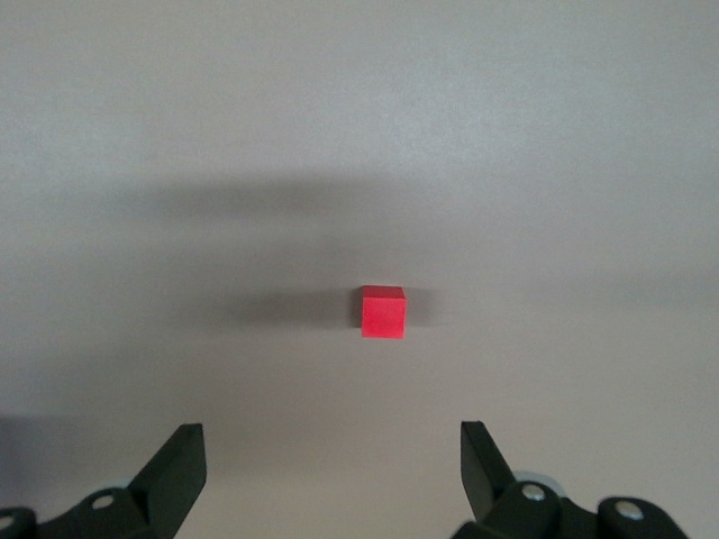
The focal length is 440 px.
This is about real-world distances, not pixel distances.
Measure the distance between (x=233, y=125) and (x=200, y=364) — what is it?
0.216 metres

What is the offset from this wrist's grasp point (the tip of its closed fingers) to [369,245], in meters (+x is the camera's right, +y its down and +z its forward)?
(0.017, -0.082, 0.212)

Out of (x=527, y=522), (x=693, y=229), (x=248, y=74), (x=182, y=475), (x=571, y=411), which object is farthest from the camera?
(x=571, y=411)

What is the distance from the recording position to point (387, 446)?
1.394 ft

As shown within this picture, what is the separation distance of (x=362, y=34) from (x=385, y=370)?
0.935ft

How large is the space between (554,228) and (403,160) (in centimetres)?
14.3

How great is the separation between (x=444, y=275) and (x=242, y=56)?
0.797 feet

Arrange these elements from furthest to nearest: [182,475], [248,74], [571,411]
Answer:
[571,411] > [248,74] > [182,475]

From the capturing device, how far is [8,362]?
0.401 metres

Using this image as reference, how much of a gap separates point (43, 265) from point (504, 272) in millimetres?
406

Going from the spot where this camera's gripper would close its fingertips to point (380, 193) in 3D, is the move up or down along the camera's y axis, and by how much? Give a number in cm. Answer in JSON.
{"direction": "up", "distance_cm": 12.5}

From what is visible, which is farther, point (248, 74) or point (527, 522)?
point (248, 74)

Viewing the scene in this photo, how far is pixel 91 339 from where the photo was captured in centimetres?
39.6

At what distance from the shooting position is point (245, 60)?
0.338 m

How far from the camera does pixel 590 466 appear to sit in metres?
0.432

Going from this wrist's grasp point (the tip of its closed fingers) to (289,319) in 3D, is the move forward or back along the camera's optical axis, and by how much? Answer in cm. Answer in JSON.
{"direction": "forward", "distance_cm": 22.8}

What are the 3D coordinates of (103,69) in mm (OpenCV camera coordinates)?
(-203, -159, 339)

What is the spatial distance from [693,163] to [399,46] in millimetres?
262

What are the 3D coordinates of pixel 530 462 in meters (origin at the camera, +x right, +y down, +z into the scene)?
(0.168, 0.190, 0.430)

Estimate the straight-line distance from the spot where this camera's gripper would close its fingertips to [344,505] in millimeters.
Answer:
332

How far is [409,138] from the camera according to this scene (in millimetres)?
353

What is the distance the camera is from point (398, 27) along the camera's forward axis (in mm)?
332

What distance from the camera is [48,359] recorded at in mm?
401

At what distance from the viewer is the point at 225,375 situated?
40.6 cm

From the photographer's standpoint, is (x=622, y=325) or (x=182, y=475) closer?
(x=182, y=475)

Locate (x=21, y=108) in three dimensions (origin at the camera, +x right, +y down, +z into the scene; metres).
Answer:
(-0.273, -0.131, 0.346)
